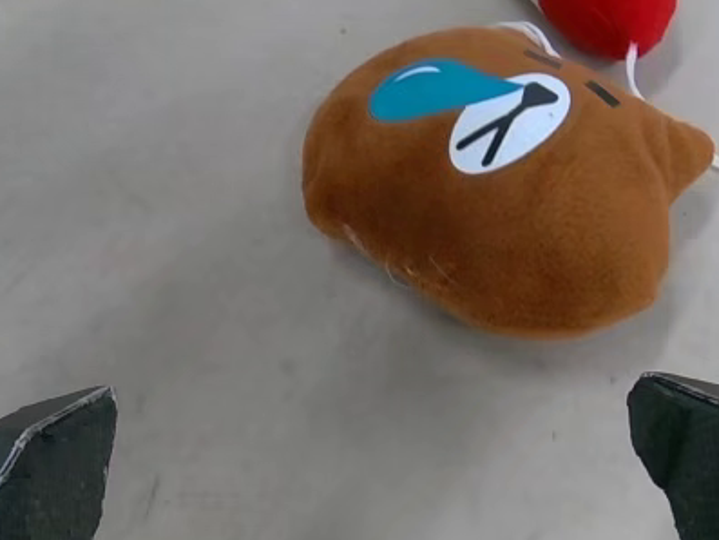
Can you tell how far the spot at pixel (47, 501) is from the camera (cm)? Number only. 7.4
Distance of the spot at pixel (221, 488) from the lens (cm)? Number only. 16.4
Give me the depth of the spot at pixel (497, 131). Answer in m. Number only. 0.176
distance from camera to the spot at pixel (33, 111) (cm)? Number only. 22.3
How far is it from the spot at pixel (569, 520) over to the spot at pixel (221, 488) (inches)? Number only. 3.2
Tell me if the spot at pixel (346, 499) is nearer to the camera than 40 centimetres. Yes.
